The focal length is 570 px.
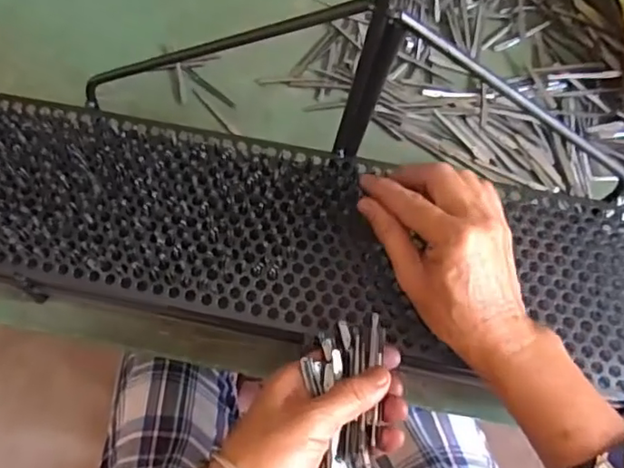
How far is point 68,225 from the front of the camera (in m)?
0.404

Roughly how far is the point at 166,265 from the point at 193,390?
6.76 inches

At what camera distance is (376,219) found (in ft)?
1.253

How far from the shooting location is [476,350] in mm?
350

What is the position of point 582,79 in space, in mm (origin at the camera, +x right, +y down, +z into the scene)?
(259, -152, 565)

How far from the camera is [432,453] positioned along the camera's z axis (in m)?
0.484

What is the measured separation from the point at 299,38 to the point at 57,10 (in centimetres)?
25.6

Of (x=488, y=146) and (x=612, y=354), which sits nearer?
(x=612, y=354)

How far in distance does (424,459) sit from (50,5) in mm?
557

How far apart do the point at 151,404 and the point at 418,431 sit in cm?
23.2

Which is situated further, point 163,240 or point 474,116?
point 474,116

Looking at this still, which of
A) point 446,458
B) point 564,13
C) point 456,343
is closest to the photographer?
point 456,343

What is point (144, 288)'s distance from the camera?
1.303 ft

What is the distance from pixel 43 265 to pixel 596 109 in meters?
0.508

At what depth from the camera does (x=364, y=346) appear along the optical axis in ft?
1.243

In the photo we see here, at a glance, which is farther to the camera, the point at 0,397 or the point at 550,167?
the point at 0,397

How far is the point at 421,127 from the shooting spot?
0.537 metres

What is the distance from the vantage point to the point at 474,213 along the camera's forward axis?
1.154ft

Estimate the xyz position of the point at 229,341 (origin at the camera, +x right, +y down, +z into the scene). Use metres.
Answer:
(-0.067, 0.084, 0.457)

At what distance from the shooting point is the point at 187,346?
1.522ft

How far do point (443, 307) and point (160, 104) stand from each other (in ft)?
1.063

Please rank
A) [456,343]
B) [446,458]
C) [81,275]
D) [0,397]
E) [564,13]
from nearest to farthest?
[456,343]
[81,275]
[446,458]
[564,13]
[0,397]

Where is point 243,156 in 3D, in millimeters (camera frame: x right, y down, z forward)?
(-53, -60, 429)
